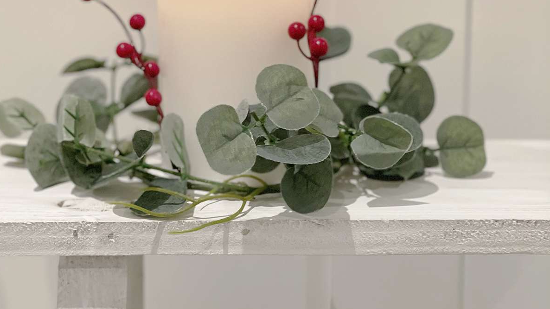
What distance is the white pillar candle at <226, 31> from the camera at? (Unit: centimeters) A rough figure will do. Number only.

54

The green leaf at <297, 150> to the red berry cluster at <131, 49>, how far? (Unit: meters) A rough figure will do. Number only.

0.10

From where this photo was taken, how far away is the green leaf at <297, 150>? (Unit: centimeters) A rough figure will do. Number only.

51

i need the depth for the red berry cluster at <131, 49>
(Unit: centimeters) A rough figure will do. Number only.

55

